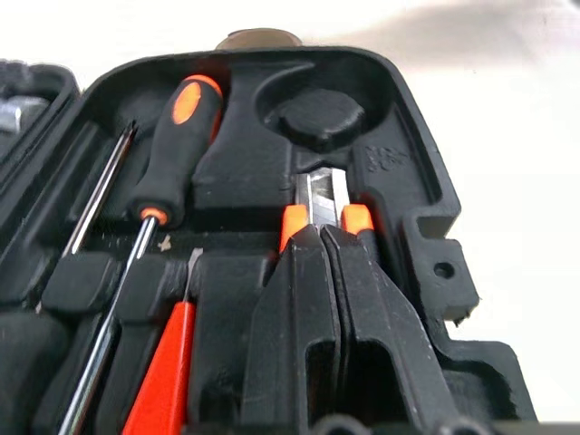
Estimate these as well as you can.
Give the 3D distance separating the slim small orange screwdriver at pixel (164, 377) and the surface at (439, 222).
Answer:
Around 8.2 centimetres.
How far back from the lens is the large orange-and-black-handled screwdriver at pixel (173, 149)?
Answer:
It's 13.0 centimetres away.
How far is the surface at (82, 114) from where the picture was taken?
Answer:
Estimated at 14.9 centimetres.
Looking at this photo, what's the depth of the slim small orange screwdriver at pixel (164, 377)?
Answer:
Somewhere near 8.2 centimetres.
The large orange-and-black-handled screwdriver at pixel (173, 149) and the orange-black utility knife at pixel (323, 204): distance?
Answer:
Straight line: 5.9 centimetres.
